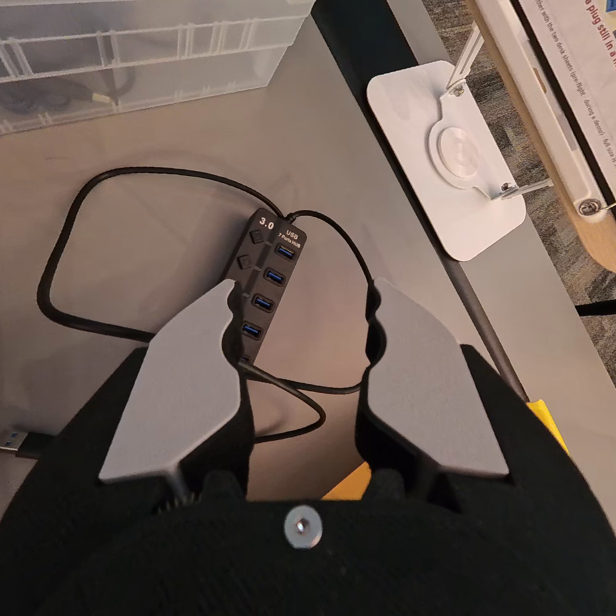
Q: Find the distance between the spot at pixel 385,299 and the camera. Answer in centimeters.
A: 11.2
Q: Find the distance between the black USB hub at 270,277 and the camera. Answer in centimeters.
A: 24.7
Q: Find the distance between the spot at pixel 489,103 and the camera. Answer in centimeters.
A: 163.1
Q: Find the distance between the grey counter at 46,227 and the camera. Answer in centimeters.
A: 21.7
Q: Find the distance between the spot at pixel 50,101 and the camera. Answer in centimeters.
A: 20.6
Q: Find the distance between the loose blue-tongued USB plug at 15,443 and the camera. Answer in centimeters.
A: 19.0
